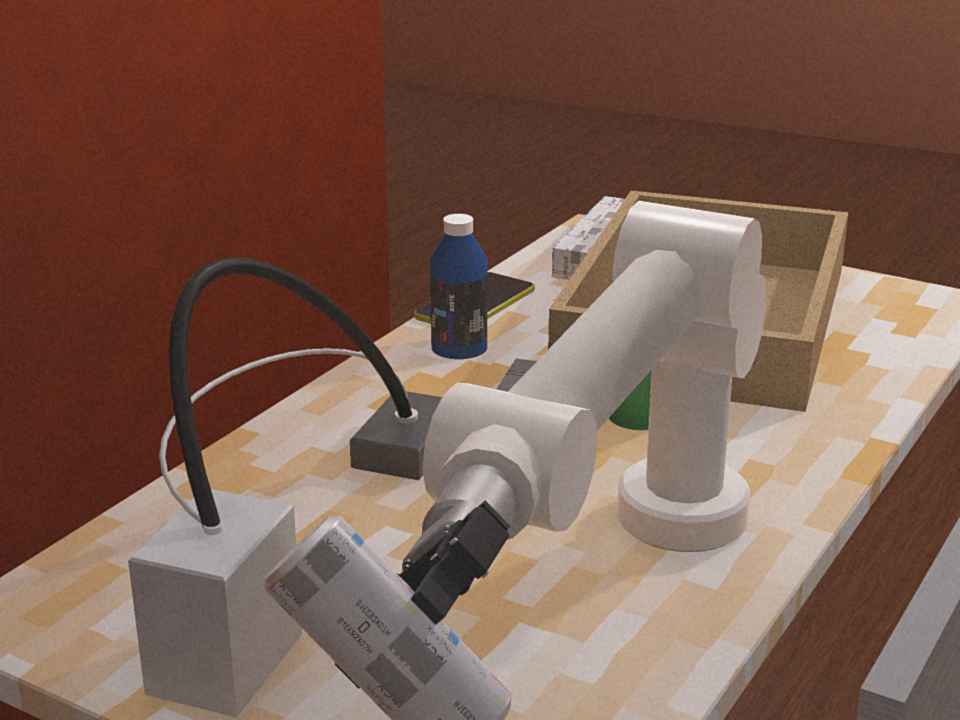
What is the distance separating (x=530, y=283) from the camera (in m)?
1.690

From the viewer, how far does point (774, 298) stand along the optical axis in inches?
65.45

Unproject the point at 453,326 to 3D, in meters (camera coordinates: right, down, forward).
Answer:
(-0.027, -0.035, 1.509)

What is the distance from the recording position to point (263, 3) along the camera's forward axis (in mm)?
1770

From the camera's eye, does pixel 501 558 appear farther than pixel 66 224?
No

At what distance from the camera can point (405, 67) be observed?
555.5 centimetres

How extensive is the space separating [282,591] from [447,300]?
31.45 inches

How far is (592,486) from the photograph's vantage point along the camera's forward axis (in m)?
1.289

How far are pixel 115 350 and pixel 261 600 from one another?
741mm

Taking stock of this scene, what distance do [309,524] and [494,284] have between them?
53.3 cm

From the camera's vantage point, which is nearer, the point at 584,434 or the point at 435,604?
the point at 435,604

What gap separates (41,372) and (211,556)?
68.8 centimetres

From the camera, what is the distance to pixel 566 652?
1073mm

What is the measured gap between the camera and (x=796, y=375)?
1.404 m

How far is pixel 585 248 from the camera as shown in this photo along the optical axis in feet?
5.603

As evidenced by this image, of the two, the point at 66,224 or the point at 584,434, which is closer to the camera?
the point at 584,434

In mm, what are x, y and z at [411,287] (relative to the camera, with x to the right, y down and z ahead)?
(-177, -187, 3762)
